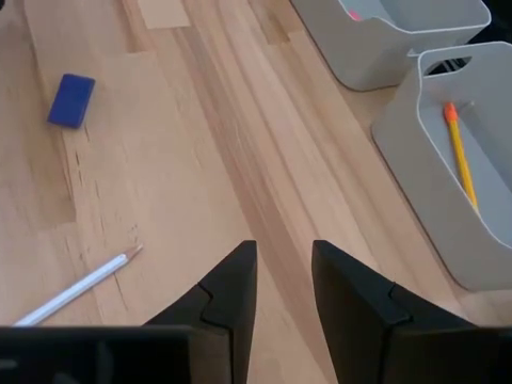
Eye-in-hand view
Is the pencil at pixel (461, 155) located at the right of the gripper, in this picture? Answer: Yes
Estimate the distance between the camera and the pencil at pixel (461, 155). (in mm) Answer: 336
